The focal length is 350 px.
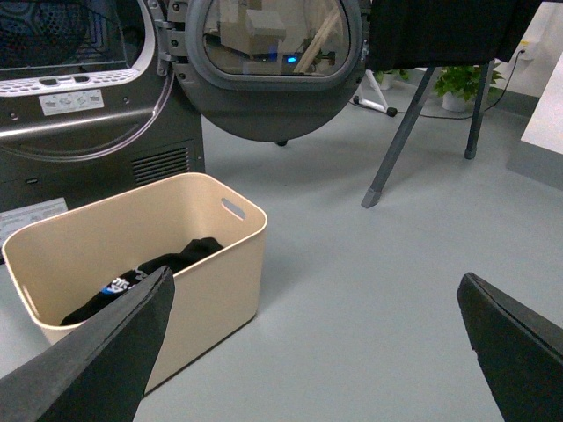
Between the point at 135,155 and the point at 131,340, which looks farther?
the point at 135,155

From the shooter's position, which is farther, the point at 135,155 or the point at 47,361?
the point at 135,155

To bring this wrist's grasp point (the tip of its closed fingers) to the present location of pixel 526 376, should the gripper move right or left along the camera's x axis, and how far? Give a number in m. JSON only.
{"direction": "right", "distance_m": 0.044}

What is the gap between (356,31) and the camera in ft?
2.903

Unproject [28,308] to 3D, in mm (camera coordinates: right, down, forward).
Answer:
(-316, 115, 435)

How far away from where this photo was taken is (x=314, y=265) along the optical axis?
0.908 meters

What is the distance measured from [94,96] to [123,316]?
85.5 cm

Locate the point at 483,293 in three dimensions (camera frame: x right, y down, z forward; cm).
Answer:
(5.2, 2.0, 9.0)

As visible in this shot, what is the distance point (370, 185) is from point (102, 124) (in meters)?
0.822

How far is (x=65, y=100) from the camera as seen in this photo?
75.6 centimetres

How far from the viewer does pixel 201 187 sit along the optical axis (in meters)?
0.733

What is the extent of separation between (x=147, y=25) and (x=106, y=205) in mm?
433

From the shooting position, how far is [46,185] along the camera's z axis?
30.84 inches

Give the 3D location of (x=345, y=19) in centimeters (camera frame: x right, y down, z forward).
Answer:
(16.7, -51.2, 90.8)

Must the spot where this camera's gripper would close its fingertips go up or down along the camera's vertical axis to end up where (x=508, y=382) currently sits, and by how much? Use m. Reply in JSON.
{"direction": "down", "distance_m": 0.021}

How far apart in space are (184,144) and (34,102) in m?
0.335

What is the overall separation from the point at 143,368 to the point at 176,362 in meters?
0.573

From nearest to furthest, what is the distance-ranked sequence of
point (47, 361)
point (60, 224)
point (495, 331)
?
1. point (47, 361)
2. point (495, 331)
3. point (60, 224)

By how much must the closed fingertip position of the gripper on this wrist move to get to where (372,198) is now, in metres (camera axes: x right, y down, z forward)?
(0.296, -0.078, 1.077)

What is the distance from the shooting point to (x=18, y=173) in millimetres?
741

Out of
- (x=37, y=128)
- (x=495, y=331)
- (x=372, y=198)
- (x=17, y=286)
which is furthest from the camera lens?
(x=372, y=198)

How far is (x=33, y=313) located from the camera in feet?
1.417

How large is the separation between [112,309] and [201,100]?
0.842 meters

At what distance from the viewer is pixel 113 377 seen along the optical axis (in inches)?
2.84

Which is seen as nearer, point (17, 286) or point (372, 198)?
point (17, 286)

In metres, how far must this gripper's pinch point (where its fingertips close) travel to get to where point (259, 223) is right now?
0.539

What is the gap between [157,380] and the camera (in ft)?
1.903
